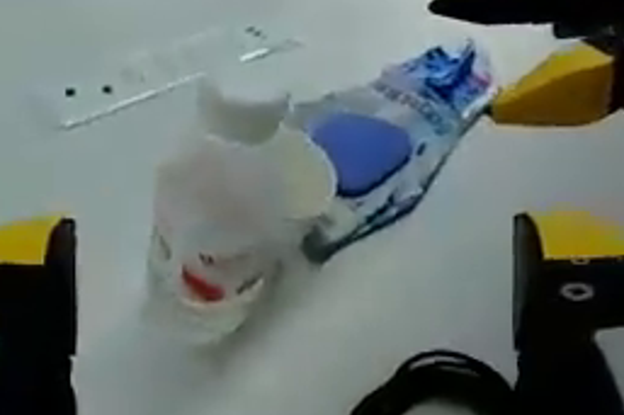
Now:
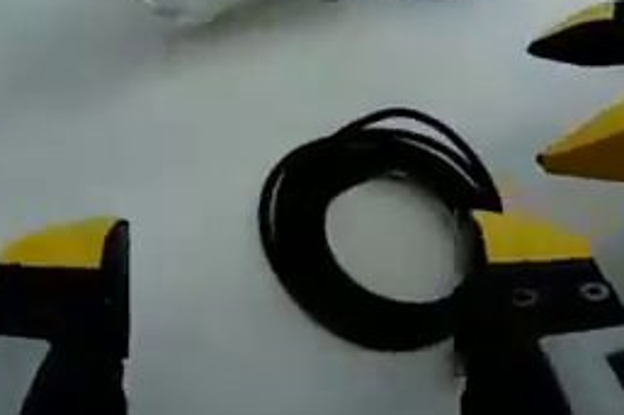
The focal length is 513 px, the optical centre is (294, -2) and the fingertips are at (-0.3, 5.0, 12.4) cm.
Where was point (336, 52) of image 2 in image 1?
[344, 312]
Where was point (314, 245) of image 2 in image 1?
out of view
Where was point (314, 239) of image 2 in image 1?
out of view
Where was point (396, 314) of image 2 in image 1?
out of view
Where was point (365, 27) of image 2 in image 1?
[358, 274]
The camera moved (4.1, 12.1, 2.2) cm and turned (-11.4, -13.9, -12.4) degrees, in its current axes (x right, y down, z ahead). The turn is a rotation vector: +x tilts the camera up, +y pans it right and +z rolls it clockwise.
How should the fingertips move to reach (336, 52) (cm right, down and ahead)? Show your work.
In image 1: (344, 312)
Lens distortion: too large to triangulate
Depth by eye ≈ 27.8 cm
Right of the camera = (x − centre x) × depth ÷ focal length = (336 − 294) × 27.8 ÷ 513 = 2.3 cm
Down from the camera = (y − centre y) × depth ÷ focal length = (52 − (-2)) × 27.8 ÷ 513 = 2.9 cm
Offset = (right, down, depth) − fingertips = (2.3, 2.9, 27.8) − (-0.3, 5.0, 12.4) = (2.6, -2.1, 15.4) cm
Between the fingers? no
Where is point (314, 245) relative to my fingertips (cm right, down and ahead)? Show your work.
In image 1: out of view, so can't triangulate
Depth by eye ≈ 18.1 cm
Right of the camera ≈ 0.8 cm
Down from the camera ≈ 9.5 cm
Offset = (right, down, depth) − fingertips = (0.8, 9.5, 18.1) − (-0.3, 5.0, 12.4) = (1.1, 4.5, 5.7) cm
Between the fingers? no
